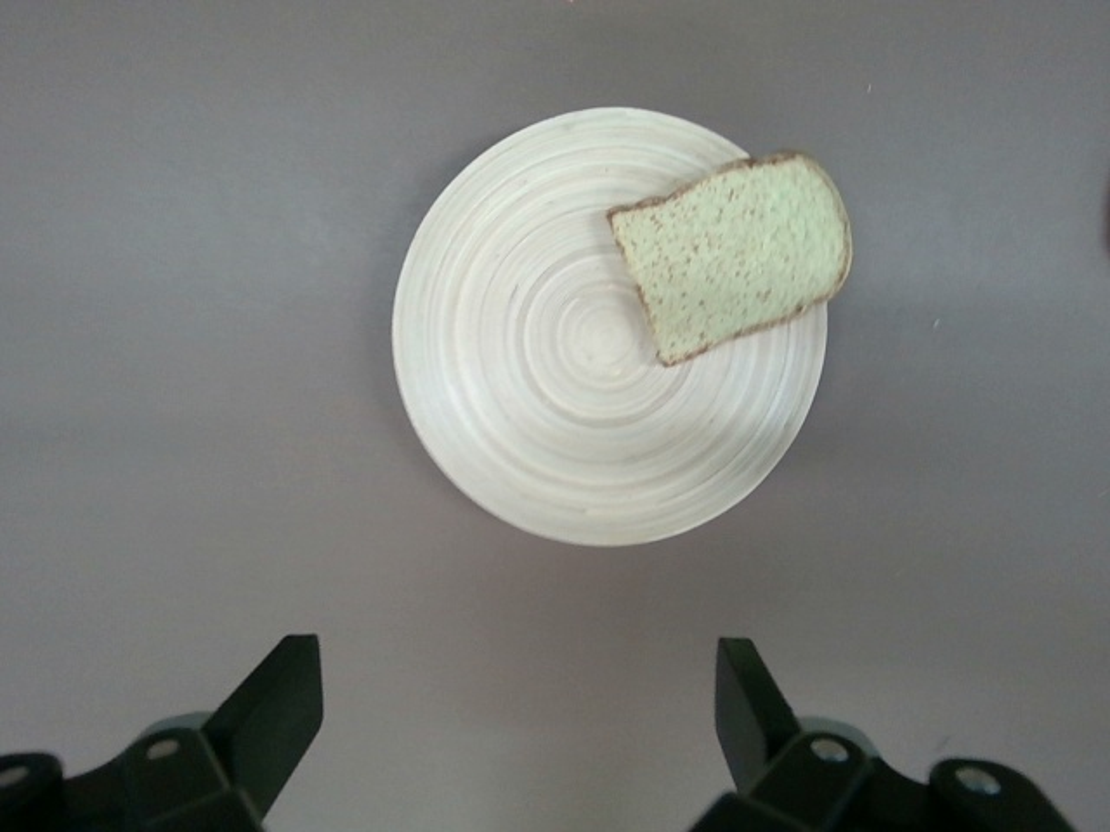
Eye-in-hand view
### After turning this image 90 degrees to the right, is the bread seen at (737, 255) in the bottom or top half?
bottom

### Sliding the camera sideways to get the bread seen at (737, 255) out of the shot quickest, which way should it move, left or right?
left

